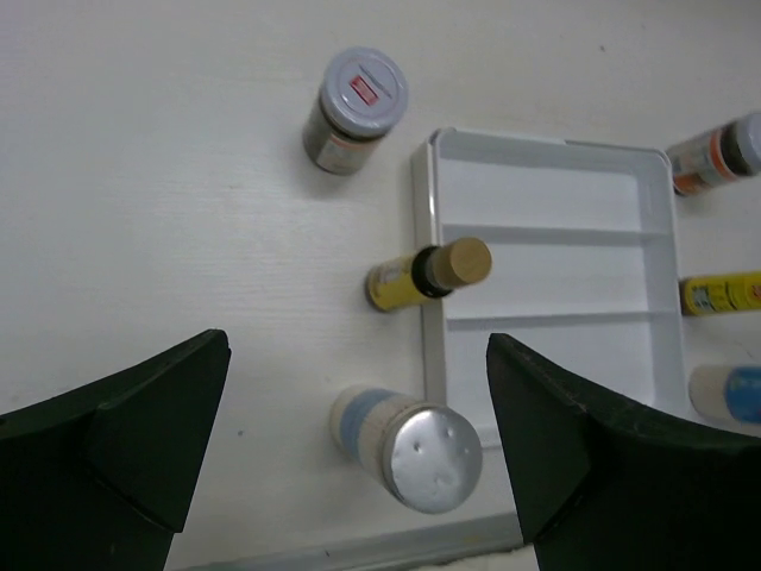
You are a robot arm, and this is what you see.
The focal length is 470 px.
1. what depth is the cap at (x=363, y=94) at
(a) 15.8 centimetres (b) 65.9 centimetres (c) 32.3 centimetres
(c)
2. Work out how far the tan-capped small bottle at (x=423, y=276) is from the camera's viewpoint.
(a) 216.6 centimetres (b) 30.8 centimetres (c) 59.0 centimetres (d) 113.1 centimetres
(b)
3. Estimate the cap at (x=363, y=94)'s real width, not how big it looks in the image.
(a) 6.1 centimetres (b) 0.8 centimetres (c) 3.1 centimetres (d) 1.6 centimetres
(a)
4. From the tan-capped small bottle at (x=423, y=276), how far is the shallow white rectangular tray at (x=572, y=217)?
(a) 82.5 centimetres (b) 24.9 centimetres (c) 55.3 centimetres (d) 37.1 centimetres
(b)
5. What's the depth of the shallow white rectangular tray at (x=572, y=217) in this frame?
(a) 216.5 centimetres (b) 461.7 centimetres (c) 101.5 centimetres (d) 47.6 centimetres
(d)
